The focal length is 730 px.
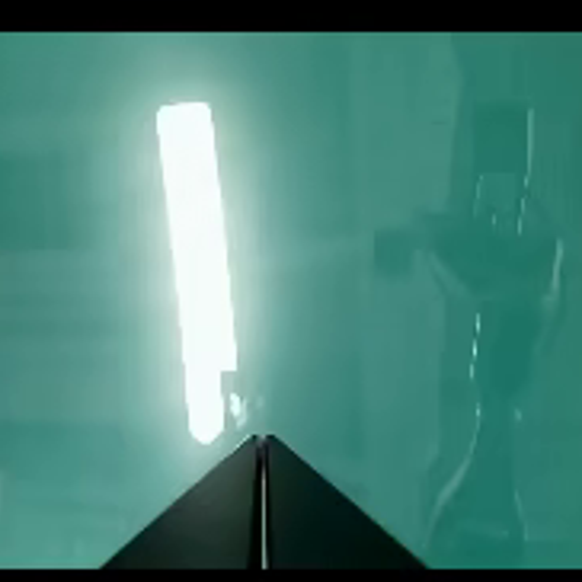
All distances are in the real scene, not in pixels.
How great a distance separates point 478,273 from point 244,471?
206 millimetres

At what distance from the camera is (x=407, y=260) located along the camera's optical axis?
0.33 meters

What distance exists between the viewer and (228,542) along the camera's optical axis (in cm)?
11.1

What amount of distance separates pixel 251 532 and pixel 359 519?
0.02 m

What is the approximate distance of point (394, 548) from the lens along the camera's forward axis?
0.359 feet

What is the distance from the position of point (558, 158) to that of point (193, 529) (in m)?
0.25

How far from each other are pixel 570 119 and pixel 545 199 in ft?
0.10

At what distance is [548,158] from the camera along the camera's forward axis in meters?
0.31

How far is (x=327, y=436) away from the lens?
0.35 m

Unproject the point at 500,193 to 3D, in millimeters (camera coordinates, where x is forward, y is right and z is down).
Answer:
(314, 86, -40)

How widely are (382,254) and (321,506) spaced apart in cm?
21.2

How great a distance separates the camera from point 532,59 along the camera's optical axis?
30.4 centimetres

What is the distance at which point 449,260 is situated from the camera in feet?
1.06

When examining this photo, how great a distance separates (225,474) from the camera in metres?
0.14

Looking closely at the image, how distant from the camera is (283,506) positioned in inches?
4.98

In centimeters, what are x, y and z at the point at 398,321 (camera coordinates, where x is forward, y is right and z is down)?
(33.1, 4.7, 1.4)

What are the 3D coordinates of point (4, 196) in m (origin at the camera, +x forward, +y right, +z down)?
(0.355, -0.141, -0.047)

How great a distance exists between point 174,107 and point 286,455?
222 mm
